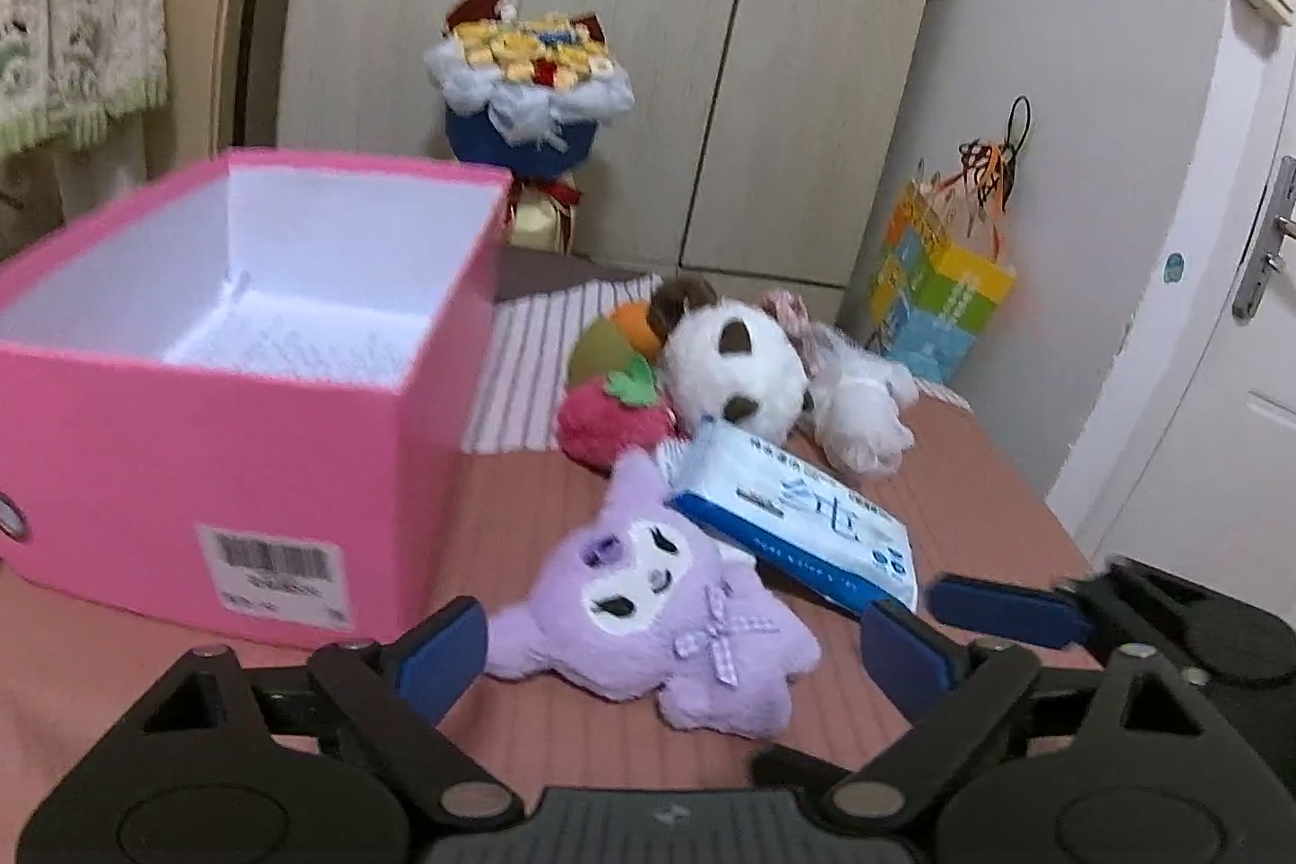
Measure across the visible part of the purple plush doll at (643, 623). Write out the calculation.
Real size ~ 10.2 cm
Edges: (553, 552), (779, 731)
Size in pixels = sqrt((779 - 553)**2 + (731 - 552)**2) = 288 px
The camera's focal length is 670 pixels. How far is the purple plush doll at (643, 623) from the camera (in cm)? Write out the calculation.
Depth = focal length * real size / size in pixels = 670 * 10.2 / 288 = 23.7 cm
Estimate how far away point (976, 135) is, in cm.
88.6
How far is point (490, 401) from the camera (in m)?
0.369
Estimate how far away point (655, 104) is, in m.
0.975
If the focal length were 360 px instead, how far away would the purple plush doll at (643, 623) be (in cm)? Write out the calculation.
Depth = focal length * real size / size in pixels = 360 * 10.2 / 288 = 12.7 cm
